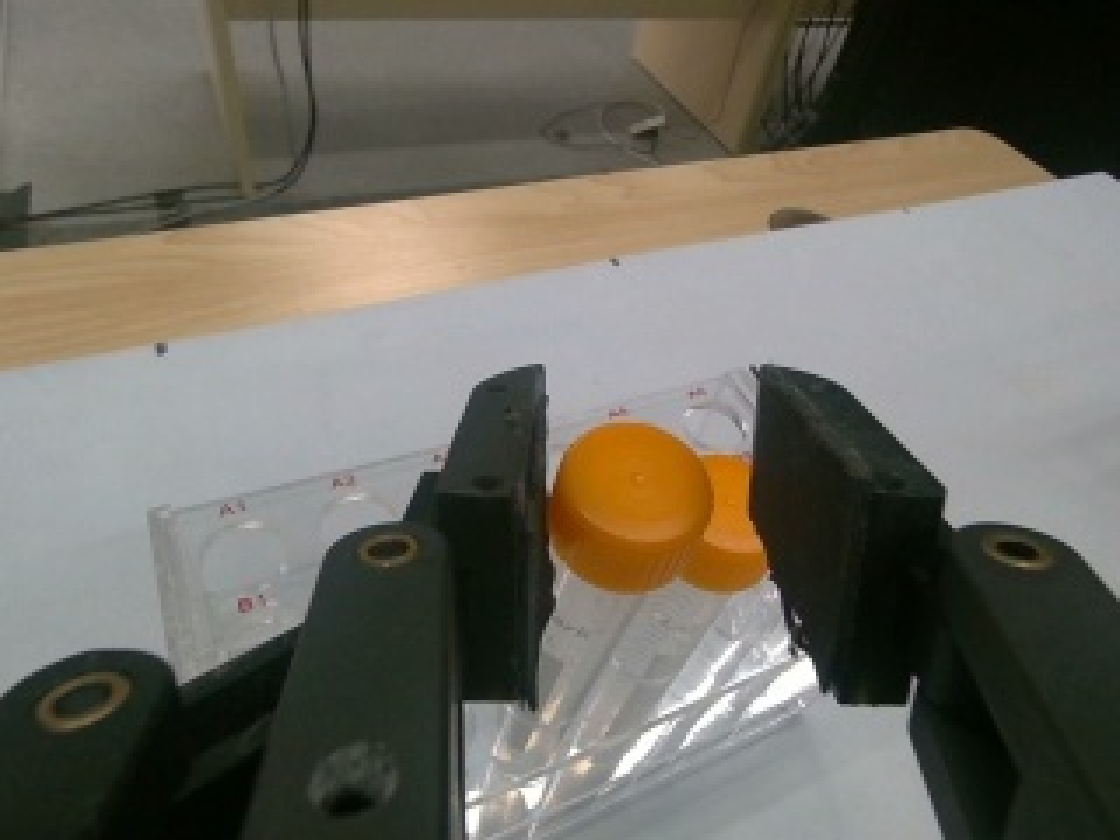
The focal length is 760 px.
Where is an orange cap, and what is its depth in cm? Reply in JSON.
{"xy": [726, 568], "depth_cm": 10.2}
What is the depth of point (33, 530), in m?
0.231
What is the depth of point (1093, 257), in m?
0.444
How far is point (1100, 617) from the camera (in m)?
0.063
